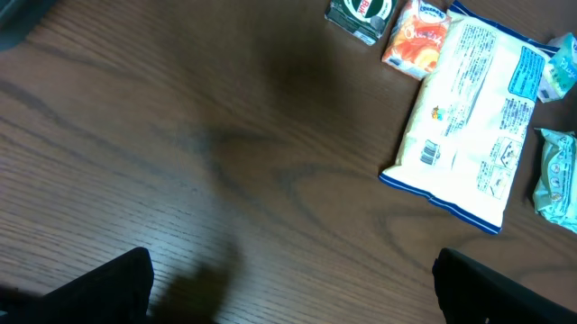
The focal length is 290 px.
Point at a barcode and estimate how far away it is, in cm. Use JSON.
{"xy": [429, 154], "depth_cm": 29.5}
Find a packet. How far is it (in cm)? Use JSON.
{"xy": [419, 31], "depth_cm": 30.1}
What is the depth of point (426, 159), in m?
0.294
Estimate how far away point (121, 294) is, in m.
0.082
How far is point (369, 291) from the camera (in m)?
0.304
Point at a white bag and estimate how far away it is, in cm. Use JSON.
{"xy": [453, 167], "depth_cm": 29.3}
